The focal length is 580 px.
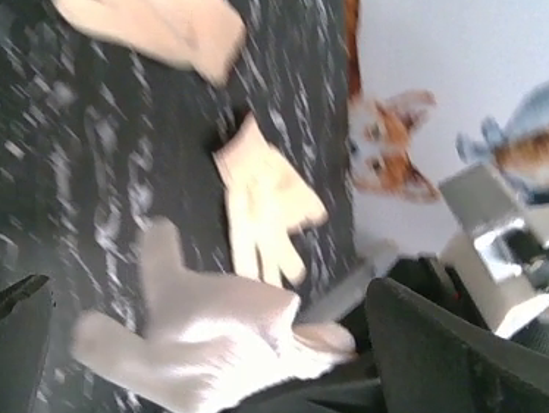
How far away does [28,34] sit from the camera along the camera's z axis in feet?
1.194

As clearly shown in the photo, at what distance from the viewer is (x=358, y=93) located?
2.764 feet

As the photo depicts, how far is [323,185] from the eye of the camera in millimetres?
732

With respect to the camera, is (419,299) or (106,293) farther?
(106,293)

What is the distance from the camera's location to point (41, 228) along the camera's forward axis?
1.253ft

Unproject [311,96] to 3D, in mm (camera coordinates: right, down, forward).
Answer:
(43, -130, 690)

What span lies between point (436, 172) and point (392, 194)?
7.1 cm

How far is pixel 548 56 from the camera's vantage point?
0.710 m

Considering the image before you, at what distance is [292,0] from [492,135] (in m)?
0.314

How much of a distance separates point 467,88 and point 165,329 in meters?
0.591

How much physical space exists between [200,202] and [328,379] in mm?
265

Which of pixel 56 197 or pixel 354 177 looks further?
pixel 354 177

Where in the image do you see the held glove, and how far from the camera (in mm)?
(209, 337), 295 mm

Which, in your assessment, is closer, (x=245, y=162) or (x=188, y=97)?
(x=188, y=97)

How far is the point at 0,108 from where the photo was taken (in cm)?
35.0

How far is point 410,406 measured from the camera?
0.397ft

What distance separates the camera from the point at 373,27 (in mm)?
809

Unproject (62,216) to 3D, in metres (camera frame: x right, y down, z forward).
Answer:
(-0.151, 0.007, 0.396)
